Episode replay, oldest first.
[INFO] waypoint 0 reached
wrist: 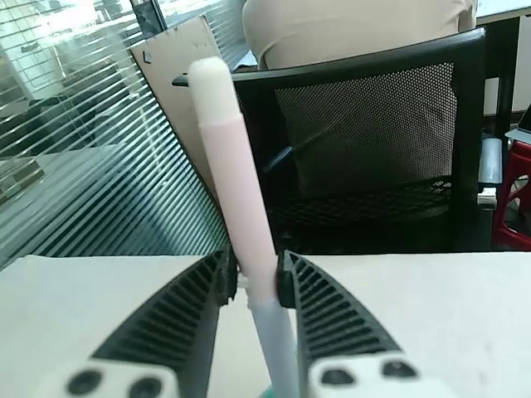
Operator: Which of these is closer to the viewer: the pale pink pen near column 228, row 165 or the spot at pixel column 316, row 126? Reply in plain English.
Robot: Depth-wise, of the pale pink pen near column 228, row 165 and the spot at pixel column 316, row 126, the nearer is the pale pink pen near column 228, row 165.
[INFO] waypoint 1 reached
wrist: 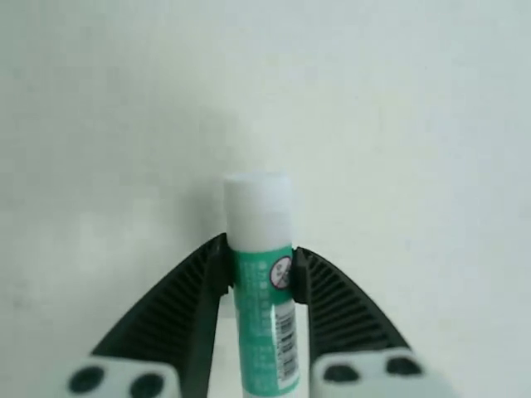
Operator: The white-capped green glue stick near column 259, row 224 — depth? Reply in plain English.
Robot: The camera is separated from the white-capped green glue stick near column 259, row 224 by 12.2 cm.
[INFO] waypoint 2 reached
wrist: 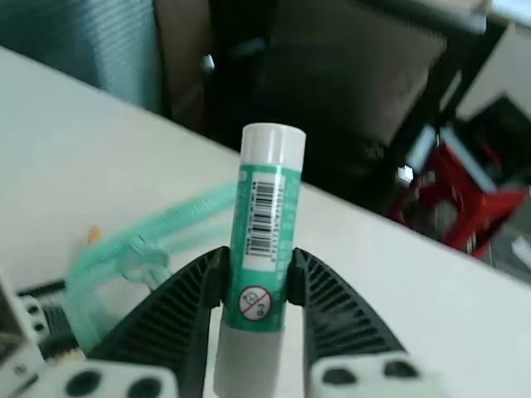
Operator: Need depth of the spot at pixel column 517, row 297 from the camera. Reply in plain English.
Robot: Looking through the camera, the spot at pixel column 517, row 297 is about 45.6 cm away.
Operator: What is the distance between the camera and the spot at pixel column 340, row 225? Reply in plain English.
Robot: The distance from the camera to the spot at pixel column 340, row 225 is 47.9 cm.
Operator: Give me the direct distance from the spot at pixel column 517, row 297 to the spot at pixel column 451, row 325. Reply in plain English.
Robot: distance from the spot at pixel column 517, row 297 to the spot at pixel column 451, row 325 is roughly 10.7 cm
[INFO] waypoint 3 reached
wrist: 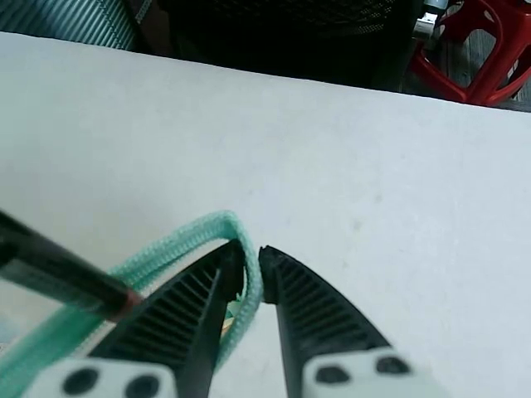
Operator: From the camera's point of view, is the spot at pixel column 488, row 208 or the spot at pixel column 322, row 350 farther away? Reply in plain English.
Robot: Measured from the camera, the farther of the spot at pixel column 322, row 350 and the spot at pixel column 488, row 208 is the spot at pixel column 488, row 208.
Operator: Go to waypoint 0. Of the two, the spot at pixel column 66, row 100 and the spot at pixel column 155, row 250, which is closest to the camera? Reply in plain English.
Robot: From the camera's viewpoint, the closer of the spot at pixel column 66, row 100 and the spot at pixel column 155, row 250 is the spot at pixel column 66, row 100.
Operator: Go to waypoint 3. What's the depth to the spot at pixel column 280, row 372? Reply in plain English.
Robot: From the lens, the spot at pixel column 280, row 372 is about 27.6 cm away.
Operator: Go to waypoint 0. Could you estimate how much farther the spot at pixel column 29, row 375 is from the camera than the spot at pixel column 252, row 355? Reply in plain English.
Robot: Depth-wise, the spot at pixel column 29, row 375 exceeds the spot at pixel column 252, row 355 by 6.8 cm.
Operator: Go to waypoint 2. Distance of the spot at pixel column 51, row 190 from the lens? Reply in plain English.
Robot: From the lens, the spot at pixel column 51, row 190 is about 44.4 cm away.
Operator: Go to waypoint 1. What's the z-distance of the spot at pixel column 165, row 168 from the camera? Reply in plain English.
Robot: From the look of it, the spot at pixel column 165, row 168 is 16.0 cm from the camera.
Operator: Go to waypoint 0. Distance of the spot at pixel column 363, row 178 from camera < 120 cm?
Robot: yes
